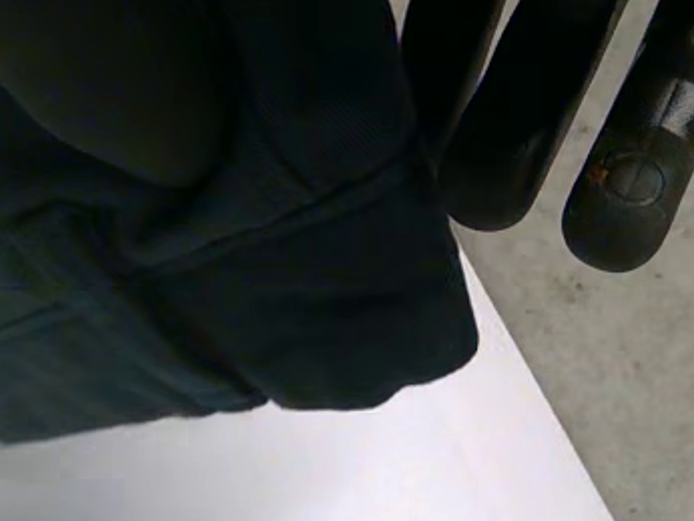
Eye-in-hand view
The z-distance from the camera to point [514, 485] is 57.5 cm.
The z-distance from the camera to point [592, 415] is 67.8 cm.
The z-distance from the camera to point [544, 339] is 69.8 cm.
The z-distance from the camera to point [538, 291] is 69.7 cm.
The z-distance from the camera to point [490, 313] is 70.0 cm.
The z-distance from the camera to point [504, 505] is 54.9 cm.
